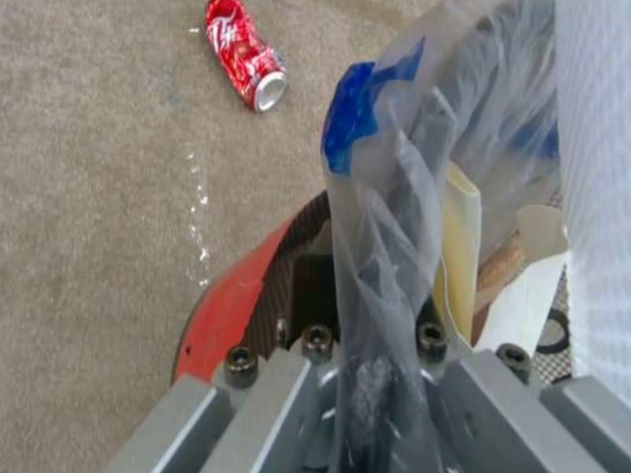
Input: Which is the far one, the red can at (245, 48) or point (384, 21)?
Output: point (384, 21)
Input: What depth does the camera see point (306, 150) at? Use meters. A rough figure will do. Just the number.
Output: 0.56
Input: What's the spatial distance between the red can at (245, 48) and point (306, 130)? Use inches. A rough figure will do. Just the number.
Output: 5
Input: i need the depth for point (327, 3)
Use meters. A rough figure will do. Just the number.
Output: 0.68
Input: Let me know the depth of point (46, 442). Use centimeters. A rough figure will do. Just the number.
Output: 35
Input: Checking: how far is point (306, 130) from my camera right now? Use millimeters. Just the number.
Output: 574
